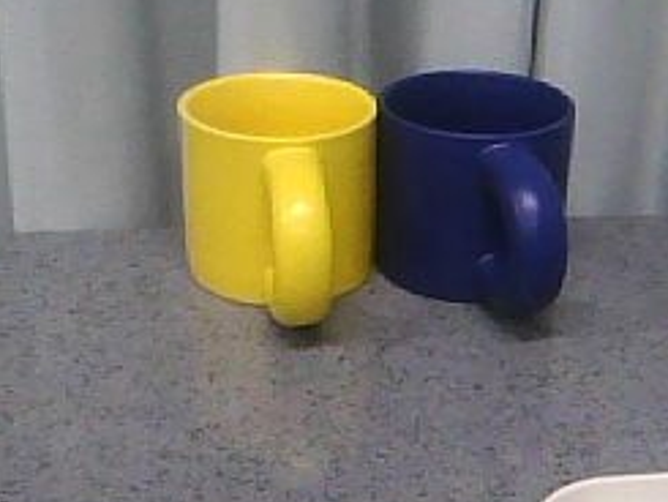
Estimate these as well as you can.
Suppose the blue mug at <473, 143> is centered in the frame; which way should the camera turn to center the yellow mug at <279, 143> instead, right or left?
Options: left | right
left
If the blue mug at <473, 143> slid into the yellow mug at <279, 143>, which way would the yellow mug at <279, 143> get knocked from the camera's view, left or right?
Options: left | right
left
